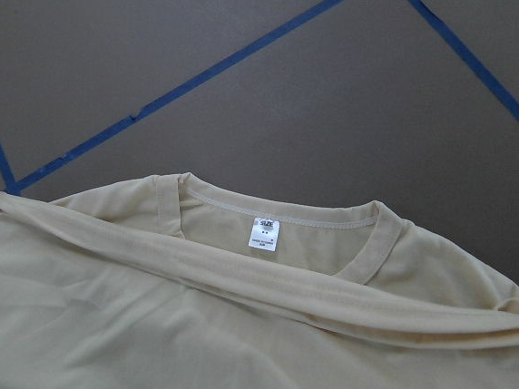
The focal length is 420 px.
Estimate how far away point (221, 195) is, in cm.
34.3
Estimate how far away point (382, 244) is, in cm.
31.2
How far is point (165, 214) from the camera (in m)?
0.347
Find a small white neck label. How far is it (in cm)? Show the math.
Location: (265, 233)
Endpoints: (261, 248), (267, 219)
Apparent span = √((267 − 261)² + (248 − 219)²) = 30 px
Physical span ≈ 2.4 cm
Distance = focal length × physical span / apparent span = 420 × 2.4 / 30 = 33.6 cm
